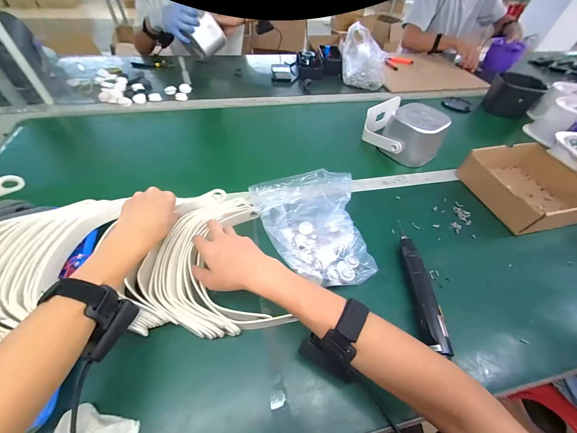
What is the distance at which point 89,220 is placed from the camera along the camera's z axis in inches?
16.61

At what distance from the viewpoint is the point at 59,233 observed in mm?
390

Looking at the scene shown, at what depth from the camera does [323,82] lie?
929 mm

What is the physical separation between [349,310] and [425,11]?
143.3 centimetres

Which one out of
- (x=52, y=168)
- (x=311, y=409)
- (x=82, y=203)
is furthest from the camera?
(x=52, y=168)

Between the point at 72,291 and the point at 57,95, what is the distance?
2.764ft

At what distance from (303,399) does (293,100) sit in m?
0.83

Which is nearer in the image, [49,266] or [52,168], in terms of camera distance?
[49,266]

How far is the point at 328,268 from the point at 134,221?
0.994 feet

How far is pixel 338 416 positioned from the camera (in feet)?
1.01

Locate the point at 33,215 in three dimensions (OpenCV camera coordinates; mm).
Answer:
(-413, 0, 396)

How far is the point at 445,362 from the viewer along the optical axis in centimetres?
25.3

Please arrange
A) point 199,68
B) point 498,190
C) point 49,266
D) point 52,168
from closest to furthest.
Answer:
point 49,266
point 498,190
point 52,168
point 199,68

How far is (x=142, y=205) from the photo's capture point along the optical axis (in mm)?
364

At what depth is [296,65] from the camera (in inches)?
39.45

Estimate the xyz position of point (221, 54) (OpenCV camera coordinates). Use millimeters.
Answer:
(-278, -675, 1024)

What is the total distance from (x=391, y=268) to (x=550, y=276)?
28.3 cm

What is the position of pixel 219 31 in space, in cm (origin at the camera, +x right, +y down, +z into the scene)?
(-24.8, -66.5, 88.7)

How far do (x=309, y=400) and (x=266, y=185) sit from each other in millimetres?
301

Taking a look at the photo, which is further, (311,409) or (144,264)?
(144,264)

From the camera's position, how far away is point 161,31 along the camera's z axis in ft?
2.98

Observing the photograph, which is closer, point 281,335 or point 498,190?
point 281,335

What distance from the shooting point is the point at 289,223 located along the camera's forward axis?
1.557 feet
